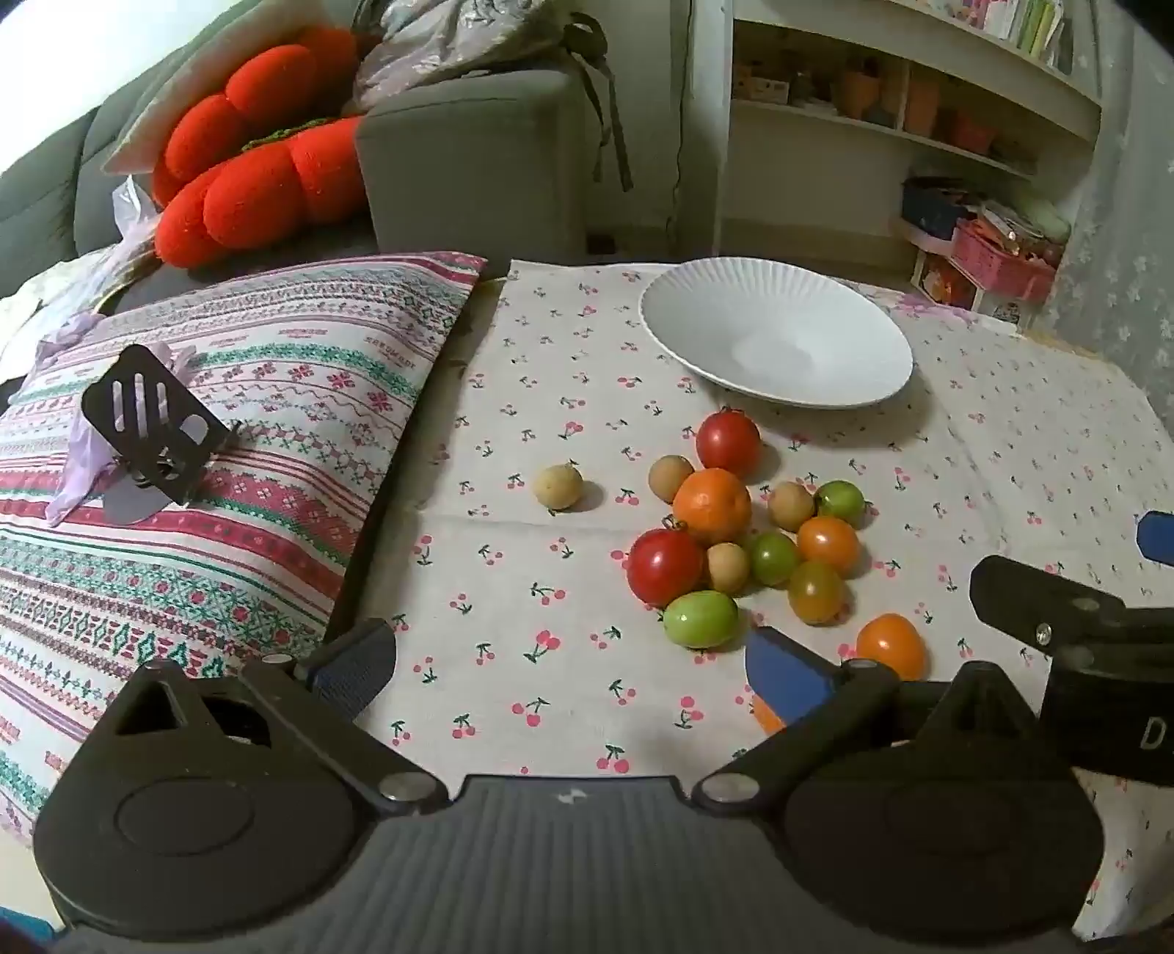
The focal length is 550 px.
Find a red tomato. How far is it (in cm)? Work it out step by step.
Location: (666, 561)
Opposite edges: (629, 586), (697, 543)
Size in the image = sqrt((697 - 629)^2 + (586 - 543)^2) = 80 px
Physical size ≈ 3.8 cm
Depth = focal length * physical size / size in the image = 550 * 3.8 / 80 = 26.1 cm
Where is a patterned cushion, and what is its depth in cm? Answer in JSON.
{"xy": [320, 359], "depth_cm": 31.8}
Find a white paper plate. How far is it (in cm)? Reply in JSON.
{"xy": [764, 329], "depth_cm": 41.8}
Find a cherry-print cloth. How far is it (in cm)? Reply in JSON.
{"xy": [1029, 452], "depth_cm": 33.3}
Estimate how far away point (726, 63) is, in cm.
66.8
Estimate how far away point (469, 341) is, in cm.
43.1
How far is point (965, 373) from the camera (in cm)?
40.3
